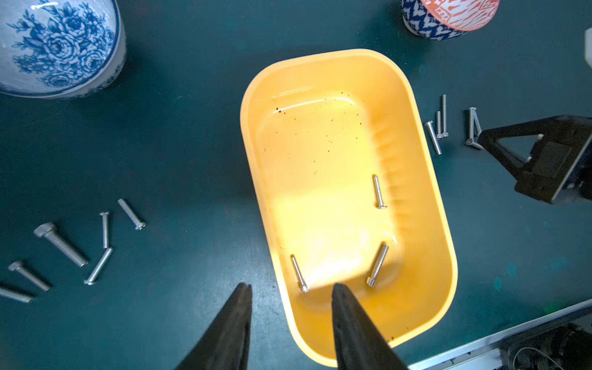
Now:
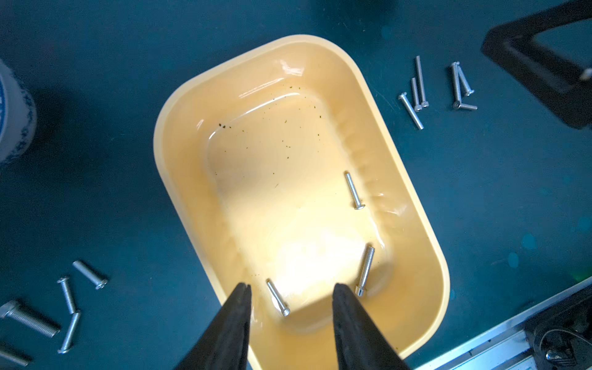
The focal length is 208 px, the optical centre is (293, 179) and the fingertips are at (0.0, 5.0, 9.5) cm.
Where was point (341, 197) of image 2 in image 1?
[367, 196]
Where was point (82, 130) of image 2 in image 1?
[154, 82]
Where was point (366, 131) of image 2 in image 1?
[404, 141]
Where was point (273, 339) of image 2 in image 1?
[293, 308]
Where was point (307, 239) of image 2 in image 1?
[332, 226]
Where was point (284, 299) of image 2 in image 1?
[303, 276]
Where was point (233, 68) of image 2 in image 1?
[305, 64]
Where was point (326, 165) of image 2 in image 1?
[359, 165]
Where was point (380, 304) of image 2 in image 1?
[388, 295]
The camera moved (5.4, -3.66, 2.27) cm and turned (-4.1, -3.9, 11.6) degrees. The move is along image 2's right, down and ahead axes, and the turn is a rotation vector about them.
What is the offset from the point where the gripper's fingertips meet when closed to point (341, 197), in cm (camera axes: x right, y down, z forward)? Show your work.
Same point in image 1: (367, 196)
Lens distortion: small
Corrected for the turn = (367, 196) rotated by (4.1, 3.9, -11.6) degrees = (384, 164)
Disparity in x = 384 − 341 = 43 px
Pixels from centre = 384 − 293 = 91 px
Depth = (focal length × move right − pixels from centre × move ahead) ÷ disparity = (208 × 5.4 − 91 × 2.27) ÷ 43 = (1123.2 − 206.57) ÷ 43 = 916.63 ÷ 43 = 21.3 cm
Right of the camera ≈ 5.0 cm
Down from the camera ≈ 1.7 cm
From the fingertips = (right, down, depth) − fingertips = (5.0, 1.7, 21.3) − (0.0, 5.0, 9.5) = (5.0, -3.3, 11.8) cm
Would the fingertips close on that exact spot? no
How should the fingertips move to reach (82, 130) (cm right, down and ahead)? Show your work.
Same point in image 1: (154, 82)
Lens distortion: small
Corrected for the turn = (154, 82) rotated by (4.1, 3.9, -11.6) degrees = (152, 97)
Disparity in x = 152 − 82 = 70 px
Pixels from centre = 152 − 293 = -141 px
Depth = (focal length × move right − pixels from centre × move ahead) ÷ disparity = (208 × 5.4 − (-141) × 2.27) ÷ 70 = (1123.2 − (-320.07)) ÷ 70 = 1443.27 ÷ 70 = 20.6 cm
Right of the camera ≈ -21.0 cm
Down from the camera ≈ -4.5 cm
From the fingertips = (right, down, depth) − fingertips = (-21.0, -4.5, 20.6) − (0.0, 5.0, 9.5) = (-21.0, -9.5, 11.1) cm
Would the fingertips close on that exact spot? no
